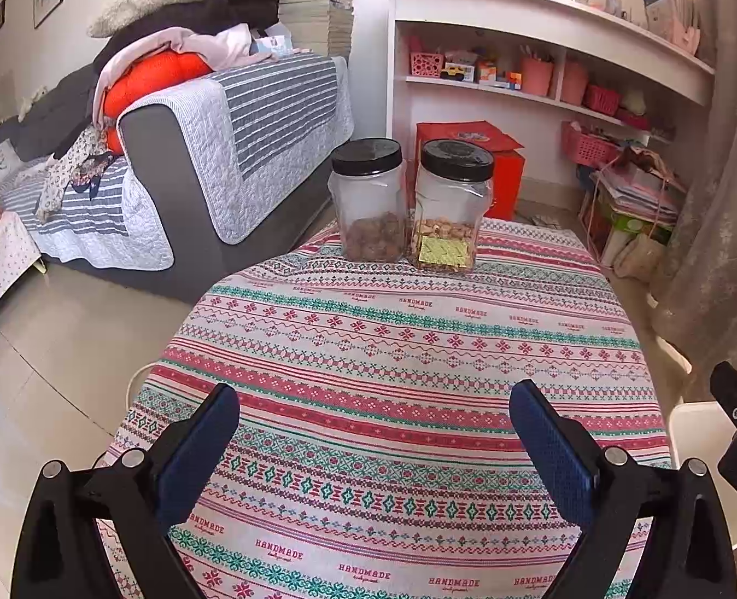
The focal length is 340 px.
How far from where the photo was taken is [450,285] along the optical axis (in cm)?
43.4

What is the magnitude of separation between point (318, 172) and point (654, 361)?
1.064 meters

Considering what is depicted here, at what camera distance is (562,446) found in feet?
0.237

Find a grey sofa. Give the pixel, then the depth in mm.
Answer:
(206, 138), 456 mm

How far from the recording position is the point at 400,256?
0.478 metres

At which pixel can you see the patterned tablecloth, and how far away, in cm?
(408, 368), 35.1 cm

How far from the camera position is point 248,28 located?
60.2 centimetres

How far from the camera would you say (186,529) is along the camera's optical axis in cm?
21.4

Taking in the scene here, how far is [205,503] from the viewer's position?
0.771 feet

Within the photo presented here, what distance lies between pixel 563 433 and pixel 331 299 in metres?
0.365

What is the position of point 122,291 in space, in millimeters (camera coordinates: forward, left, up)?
(826, 748, 21)

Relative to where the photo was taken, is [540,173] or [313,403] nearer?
[313,403]

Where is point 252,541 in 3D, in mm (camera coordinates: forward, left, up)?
(215, 97, -201)

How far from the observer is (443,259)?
0.454m

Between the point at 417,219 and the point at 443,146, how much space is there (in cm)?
10.1

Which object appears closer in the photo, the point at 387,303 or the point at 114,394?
the point at 387,303

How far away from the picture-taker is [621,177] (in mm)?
738

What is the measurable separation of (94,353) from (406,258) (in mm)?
816

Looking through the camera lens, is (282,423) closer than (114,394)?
Yes
